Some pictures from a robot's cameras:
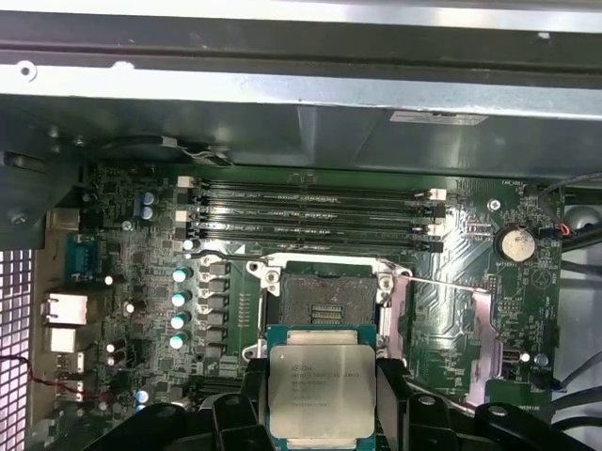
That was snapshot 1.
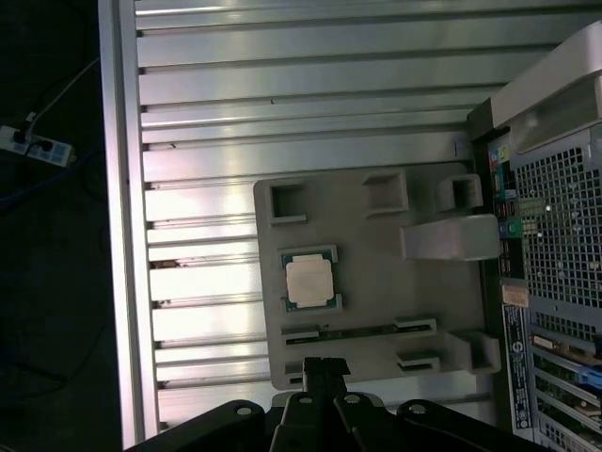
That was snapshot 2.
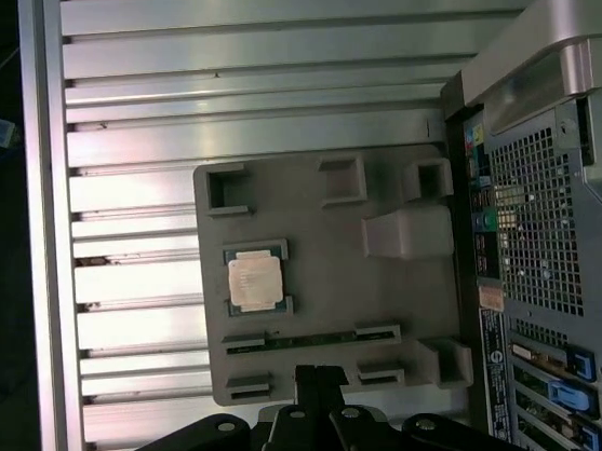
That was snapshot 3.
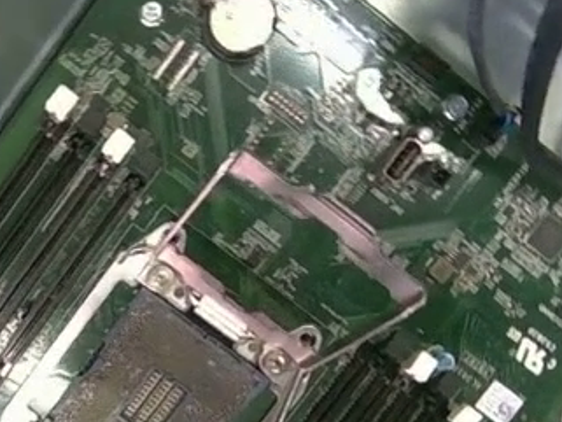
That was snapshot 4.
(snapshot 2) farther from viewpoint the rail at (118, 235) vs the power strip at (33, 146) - The power strip.
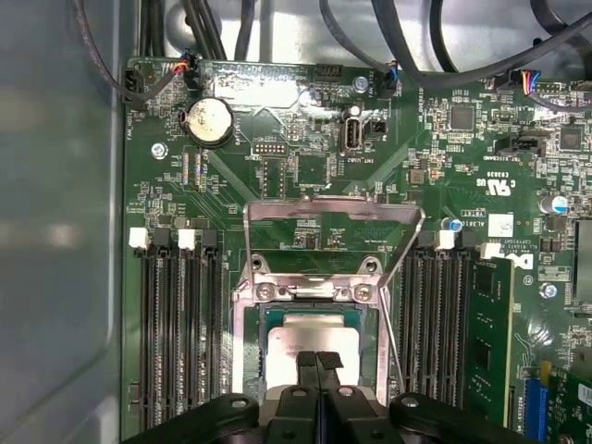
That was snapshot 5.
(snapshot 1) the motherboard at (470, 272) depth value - 23 centimetres.
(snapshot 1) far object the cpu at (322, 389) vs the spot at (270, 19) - The cpu at (322, 389).
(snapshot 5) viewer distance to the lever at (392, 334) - 18 centimetres.
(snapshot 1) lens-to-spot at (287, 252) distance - 23 centimetres.
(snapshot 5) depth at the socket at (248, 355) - 18 centimetres.
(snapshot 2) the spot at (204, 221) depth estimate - 38 centimetres.
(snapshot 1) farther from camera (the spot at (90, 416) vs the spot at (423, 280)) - The spot at (90, 416).
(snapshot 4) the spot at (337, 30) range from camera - 23 centimetres.
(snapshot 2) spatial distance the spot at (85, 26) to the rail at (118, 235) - 119 centimetres.
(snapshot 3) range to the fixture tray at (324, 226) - 37 centimetres.
